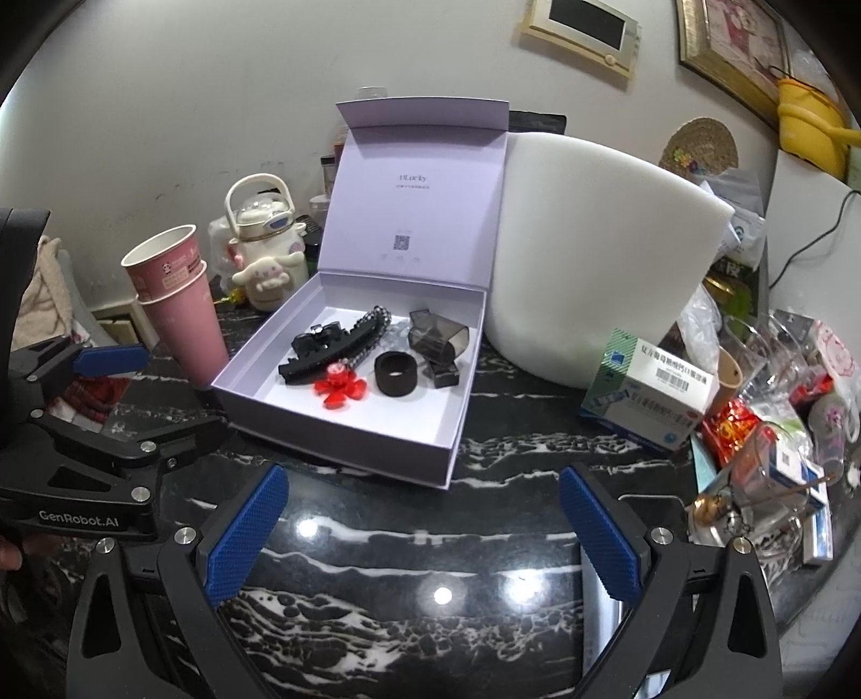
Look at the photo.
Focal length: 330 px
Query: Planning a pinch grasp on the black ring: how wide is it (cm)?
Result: 4.0
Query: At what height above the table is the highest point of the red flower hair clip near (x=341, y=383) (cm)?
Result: 3.2
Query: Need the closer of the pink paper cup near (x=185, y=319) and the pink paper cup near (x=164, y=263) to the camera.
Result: pink paper cup near (x=164, y=263)
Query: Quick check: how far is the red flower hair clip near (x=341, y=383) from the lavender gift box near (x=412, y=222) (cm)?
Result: 21.3
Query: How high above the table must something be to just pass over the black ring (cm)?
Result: 3.1
